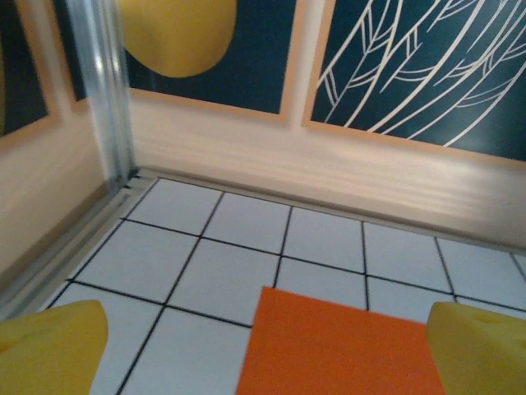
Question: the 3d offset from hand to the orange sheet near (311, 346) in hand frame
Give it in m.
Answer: right: 0.043, down: 0.180, forward: 0.138

